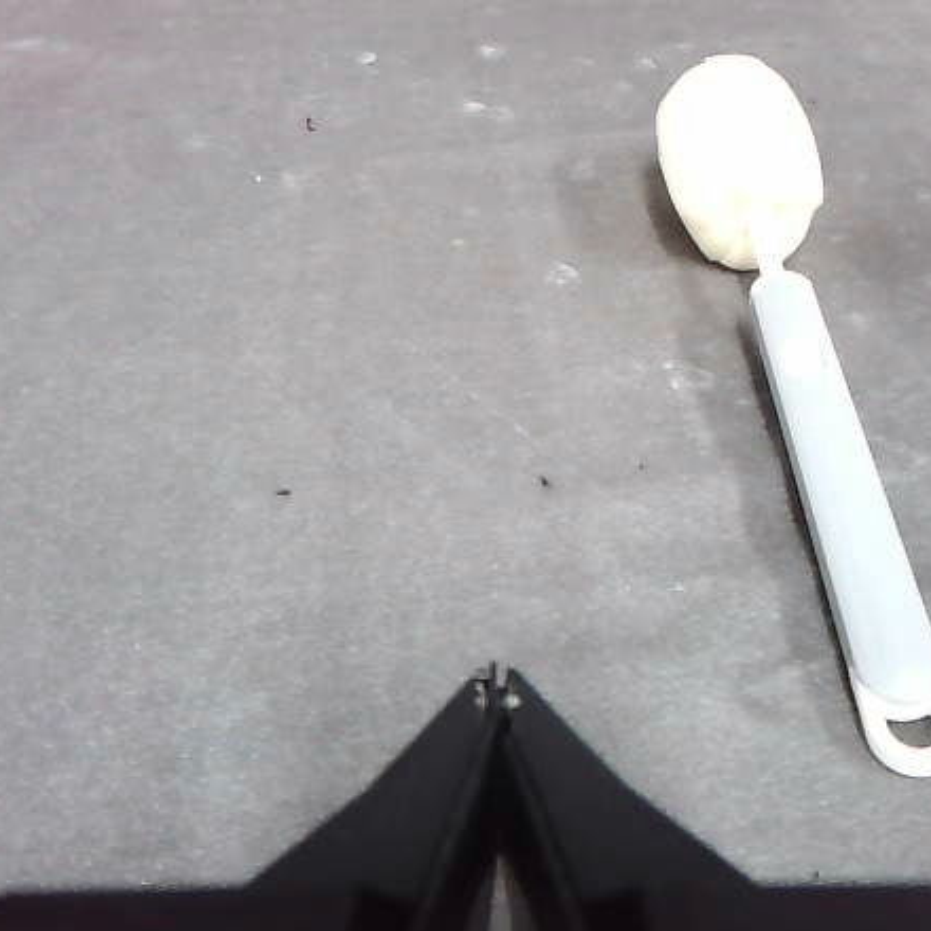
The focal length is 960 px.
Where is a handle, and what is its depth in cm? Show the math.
Position in the image: (896, 671)
Edges: (810, 535), (889, 511)
Span in the image = √((889 − 810)² + (535 − 511)²) = 83 px
Actual span ≈ 2.0 cm
Depth = focal length × actual span / span in the image = 960 × 2.0 / 83 = 23.1 cm
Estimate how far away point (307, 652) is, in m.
0.228
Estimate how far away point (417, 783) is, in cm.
9.7
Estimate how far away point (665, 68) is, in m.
0.494
